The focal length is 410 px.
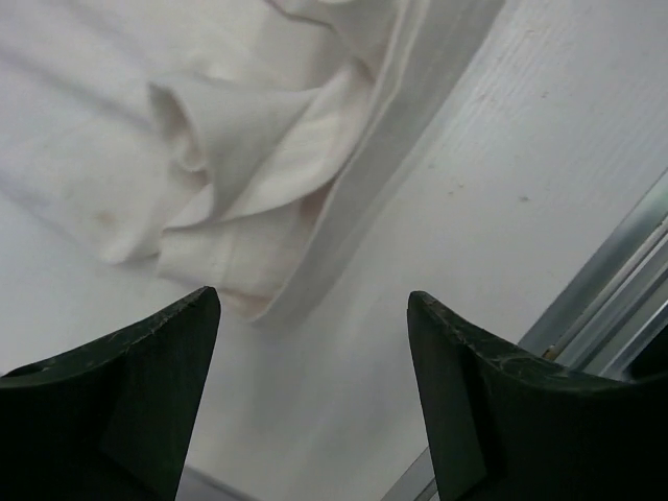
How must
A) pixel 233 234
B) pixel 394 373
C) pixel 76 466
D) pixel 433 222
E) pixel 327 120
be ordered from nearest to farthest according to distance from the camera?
1. pixel 76 466
2. pixel 327 120
3. pixel 233 234
4. pixel 433 222
5. pixel 394 373

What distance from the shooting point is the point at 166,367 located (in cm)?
10.5

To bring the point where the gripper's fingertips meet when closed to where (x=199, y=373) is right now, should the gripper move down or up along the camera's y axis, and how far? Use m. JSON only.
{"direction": "down", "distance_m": 0.022}

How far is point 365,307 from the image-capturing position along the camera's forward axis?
0.654ft

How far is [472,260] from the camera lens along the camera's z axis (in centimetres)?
19.4

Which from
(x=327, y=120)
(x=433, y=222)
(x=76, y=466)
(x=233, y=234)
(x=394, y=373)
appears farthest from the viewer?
(x=394, y=373)

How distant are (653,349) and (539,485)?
202 mm

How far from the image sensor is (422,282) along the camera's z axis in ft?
0.65

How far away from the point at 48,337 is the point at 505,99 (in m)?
0.24

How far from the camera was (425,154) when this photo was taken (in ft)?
0.59

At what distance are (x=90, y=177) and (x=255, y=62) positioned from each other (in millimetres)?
84

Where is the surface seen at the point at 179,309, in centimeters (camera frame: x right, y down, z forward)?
(-4.4, 1.6, 12.1)

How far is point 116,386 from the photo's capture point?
8.1 centimetres

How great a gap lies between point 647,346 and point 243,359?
211mm

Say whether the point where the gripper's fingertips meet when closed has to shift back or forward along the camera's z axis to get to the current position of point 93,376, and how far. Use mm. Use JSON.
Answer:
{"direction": "back", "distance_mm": 75}

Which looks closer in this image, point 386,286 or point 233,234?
point 233,234

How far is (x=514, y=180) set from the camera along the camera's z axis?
18.4 centimetres

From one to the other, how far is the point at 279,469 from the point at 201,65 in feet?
0.67

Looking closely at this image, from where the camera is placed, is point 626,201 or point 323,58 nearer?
point 323,58

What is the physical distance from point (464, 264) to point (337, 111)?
10.2cm

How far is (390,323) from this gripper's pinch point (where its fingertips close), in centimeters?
6.7

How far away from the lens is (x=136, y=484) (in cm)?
9.0

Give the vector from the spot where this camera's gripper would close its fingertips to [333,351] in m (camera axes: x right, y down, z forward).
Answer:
(0.009, 0.032, 0.056)

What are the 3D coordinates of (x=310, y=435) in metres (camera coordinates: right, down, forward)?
(-0.008, 0.097, 0.220)

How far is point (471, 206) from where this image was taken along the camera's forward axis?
187 mm

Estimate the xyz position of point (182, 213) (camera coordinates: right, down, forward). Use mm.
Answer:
(-57, -16, 161)
